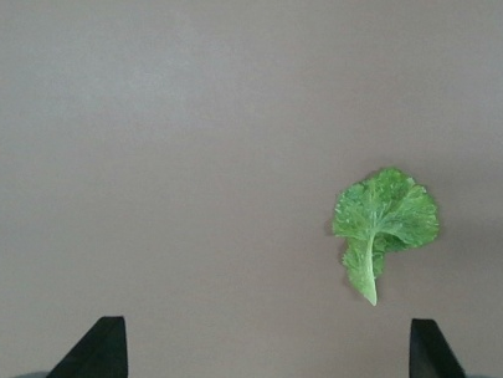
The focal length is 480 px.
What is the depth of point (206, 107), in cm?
62.1
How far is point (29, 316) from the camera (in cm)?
65.6
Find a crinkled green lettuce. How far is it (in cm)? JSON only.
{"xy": [386, 214], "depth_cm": 61.0}
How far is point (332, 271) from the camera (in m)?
0.640
